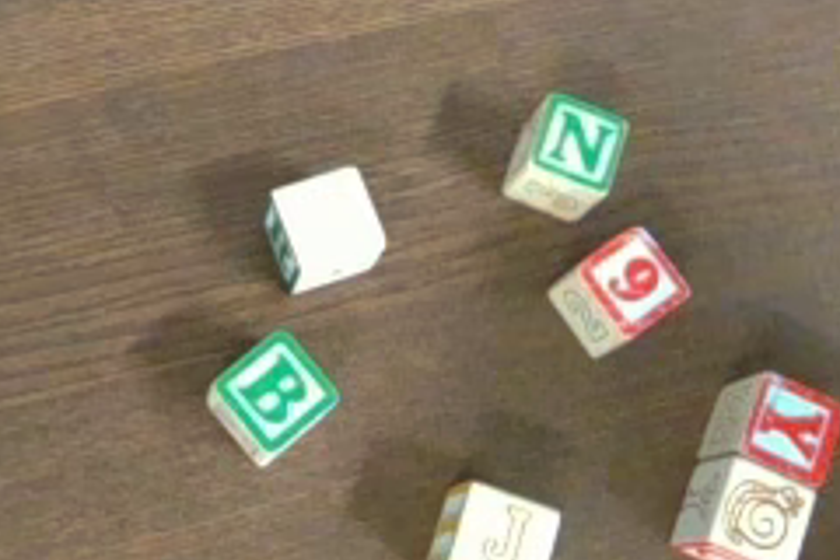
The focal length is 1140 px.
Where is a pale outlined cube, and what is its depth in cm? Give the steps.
Location: (565, 162)
Edge pixels: (546, 210), (589, 103)
Span in the image = √((589 - 546)² + (210 - 103)²) = 115 px
True span ≈ 4.0 cm
Depth = focal length · true span / span in the image = 1140 · 4.0 / 115 = 39.7 cm
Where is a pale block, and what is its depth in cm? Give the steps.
Location: (323, 225)
Edge pixels: (305, 178), (341, 277)
Span in the image = √((341 - 305)² + (277 - 178)²) = 105 px
True span ≈ 3.5 cm
Depth = focal length · true span / span in the image = 1140 · 3.5 / 105 = 38.0 cm
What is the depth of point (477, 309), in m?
0.409
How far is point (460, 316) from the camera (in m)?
0.408
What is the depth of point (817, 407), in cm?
38.0
